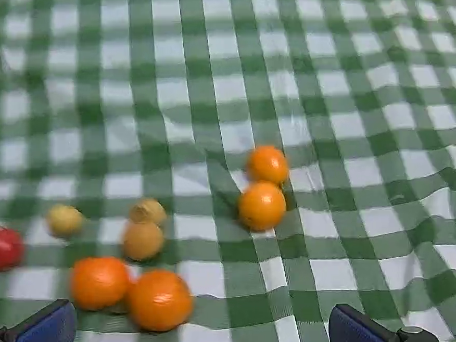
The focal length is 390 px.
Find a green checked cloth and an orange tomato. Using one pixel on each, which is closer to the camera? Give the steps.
Green checked cloth: pixel (9, 41), depth ≈ 39.5 cm
Orange tomato: pixel (263, 201), depth ≈ 31.1 cm
Comparison: 31.1 < 39.5
Closer: orange tomato
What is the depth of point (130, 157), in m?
0.372
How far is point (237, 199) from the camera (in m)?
0.345
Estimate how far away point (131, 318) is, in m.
0.242
